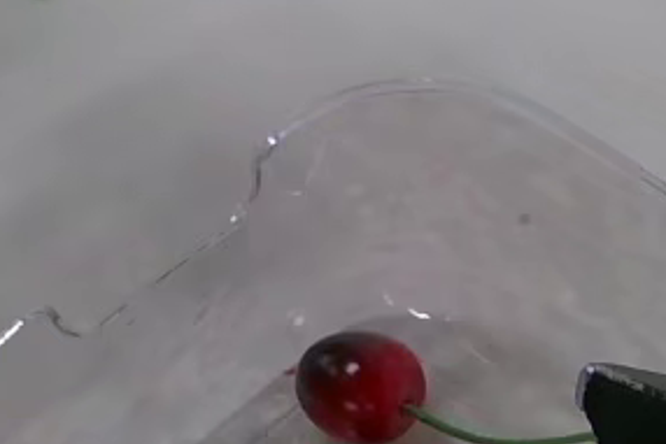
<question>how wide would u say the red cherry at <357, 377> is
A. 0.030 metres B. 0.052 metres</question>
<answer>A.</answer>
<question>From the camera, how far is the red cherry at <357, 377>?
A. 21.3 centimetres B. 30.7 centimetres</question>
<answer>A.</answer>
